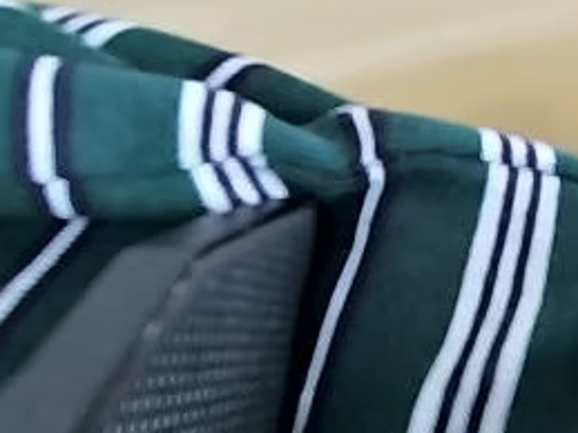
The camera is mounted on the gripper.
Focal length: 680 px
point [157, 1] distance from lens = 135 millimetres
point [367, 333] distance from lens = 86 millimetres
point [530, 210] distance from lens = 87 millimetres
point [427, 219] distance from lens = 88 millimetres
